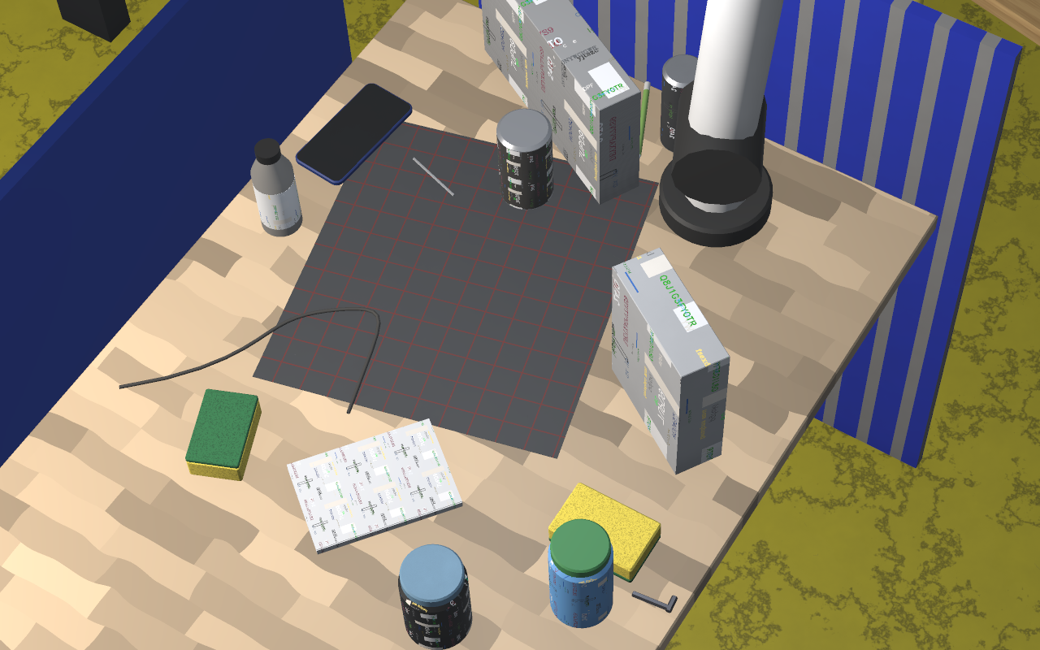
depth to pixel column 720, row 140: 8.0 ft
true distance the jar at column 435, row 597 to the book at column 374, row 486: 0.8 ft
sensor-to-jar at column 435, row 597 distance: 7.2 ft
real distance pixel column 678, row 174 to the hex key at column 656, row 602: 1.7 ft
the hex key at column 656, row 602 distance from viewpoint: 7.6 ft
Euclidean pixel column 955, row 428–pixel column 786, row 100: 2.6 ft
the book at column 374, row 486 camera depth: 7.9 ft
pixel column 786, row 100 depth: 9.3 ft
